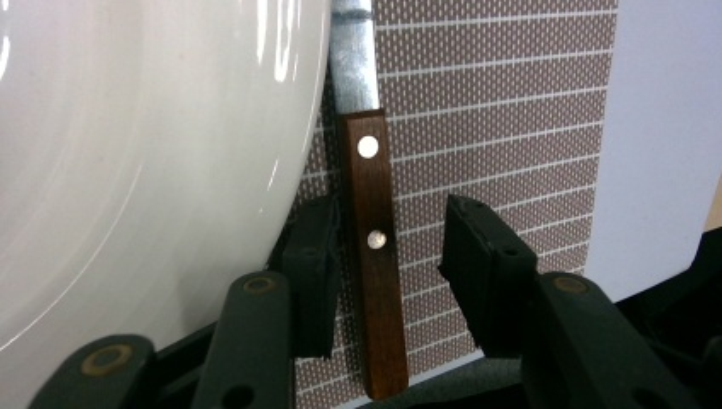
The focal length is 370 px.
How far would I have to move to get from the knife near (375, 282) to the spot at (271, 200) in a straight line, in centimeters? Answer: about 4.2 centimeters
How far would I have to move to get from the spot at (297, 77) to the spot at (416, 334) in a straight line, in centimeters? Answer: about 11.0 centimeters
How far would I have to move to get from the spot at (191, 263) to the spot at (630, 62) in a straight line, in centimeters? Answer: about 16.4 centimeters
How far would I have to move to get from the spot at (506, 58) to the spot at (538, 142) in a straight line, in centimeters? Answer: about 3.3 centimeters
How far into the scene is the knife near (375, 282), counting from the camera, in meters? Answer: about 0.098 meters
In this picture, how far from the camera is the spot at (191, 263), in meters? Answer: about 0.070 meters
